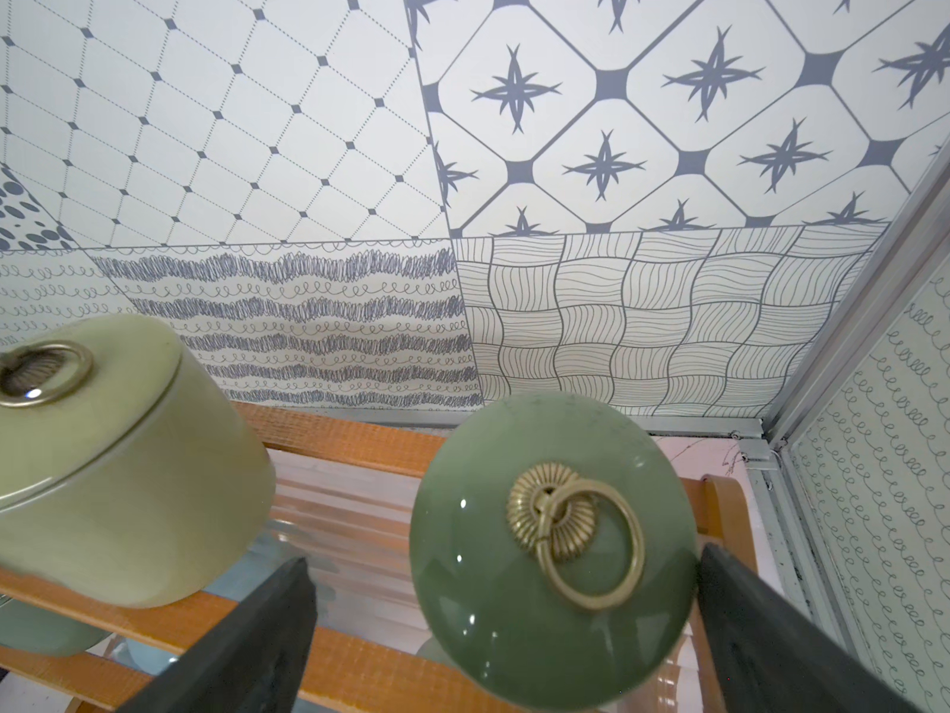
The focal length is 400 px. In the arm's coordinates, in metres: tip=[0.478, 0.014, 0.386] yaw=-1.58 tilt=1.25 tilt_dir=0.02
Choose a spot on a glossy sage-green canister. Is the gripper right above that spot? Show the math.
Glossy sage-green canister: pixel (557, 649)
Where the gripper would land: (505, 576)
Gap right in the image ≈ 0.011 m
Gap up in the image ≈ -0.014 m
Image right, in the arm's axes = (cos(yaw), sin(yaw)) = (cos(-1.58), sin(-1.58)) = (-0.009, -1.000)
Image up, in the arm's axes = (-sin(yaw), cos(yaw)) = (1.000, -0.009)
Move = gap right · image right + gap up · image up = 0.011 · (-0.009, -1.000) + (-0.014) · (1.000, -0.009) = (-0.014, -0.011) m
New position = tip + move = (0.478, 0.014) + (-0.014, -0.011) = (0.464, 0.003) m
Distance to move = √((-0.014)² + (-0.011)²) = 0.018 m
Lined up (within 0.02 m)? 0.018 < 0.02, so yes
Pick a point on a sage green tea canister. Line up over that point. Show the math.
Sage green tea canister: pixel (106, 471)
Where the gripper would land: (505, 576)
Gap right in the image ≈ -0.123 m
Gap up in the image ≈ 0.029 m
Image right, in the arm's axes = (cos(yaw), sin(yaw)) = (cos(-1.58), sin(-1.58)) = (-0.009, -1.000)
Image up, in the arm's axes = (-sin(yaw), cos(yaw)) = (1.000, -0.009)
Move = gap right · image right + gap up · image up = -0.123 · (-0.009, -1.000) + 0.029 · (1.000, -0.009) = (0.030, 0.123) m
New position = tip + move = (0.478, 0.014) + (0.030, 0.123) = (0.508, 0.137) m
Distance to move = √(0.030² + 0.123²) = 0.127 m
Lined up before moving (within 0.02 m)? 0.127 ≥ 0.02, so no
